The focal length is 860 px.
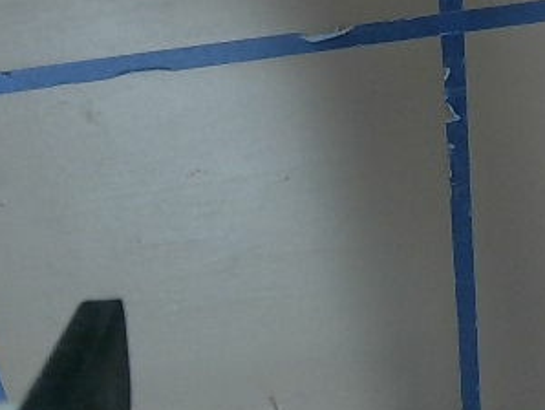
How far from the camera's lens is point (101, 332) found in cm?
13.5

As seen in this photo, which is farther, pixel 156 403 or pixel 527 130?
pixel 156 403

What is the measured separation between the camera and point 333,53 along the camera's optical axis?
0.359 meters

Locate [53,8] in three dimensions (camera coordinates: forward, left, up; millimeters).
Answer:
(350, 90, 81)

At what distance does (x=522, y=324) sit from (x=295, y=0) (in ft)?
0.666

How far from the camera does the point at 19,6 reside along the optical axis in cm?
35.0

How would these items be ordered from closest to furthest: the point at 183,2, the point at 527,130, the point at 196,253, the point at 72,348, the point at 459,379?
the point at 72,348 < the point at 183,2 < the point at 527,130 < the point at 196,253 < the point at 459,379

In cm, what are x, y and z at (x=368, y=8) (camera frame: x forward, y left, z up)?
(34.9, -4.0, 8.2)

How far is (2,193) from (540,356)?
275 mm

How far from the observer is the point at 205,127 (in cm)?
37.6

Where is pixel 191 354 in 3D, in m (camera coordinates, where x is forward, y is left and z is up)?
(0.438, 0.040, -0.073)

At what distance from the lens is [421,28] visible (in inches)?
13.92

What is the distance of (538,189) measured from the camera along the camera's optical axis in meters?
0.393

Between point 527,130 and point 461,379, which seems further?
point 461,379

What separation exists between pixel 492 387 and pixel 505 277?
6.8cm

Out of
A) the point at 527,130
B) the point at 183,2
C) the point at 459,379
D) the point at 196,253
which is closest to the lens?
the point at 183,2

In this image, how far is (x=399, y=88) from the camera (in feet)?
1.205

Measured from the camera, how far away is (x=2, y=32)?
35.5cm

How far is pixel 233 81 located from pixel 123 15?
5.3 cm

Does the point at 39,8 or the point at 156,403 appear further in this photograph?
the point at 156,403

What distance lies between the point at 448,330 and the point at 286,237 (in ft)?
0.323

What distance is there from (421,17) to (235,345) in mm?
187

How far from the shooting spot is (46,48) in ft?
1.176
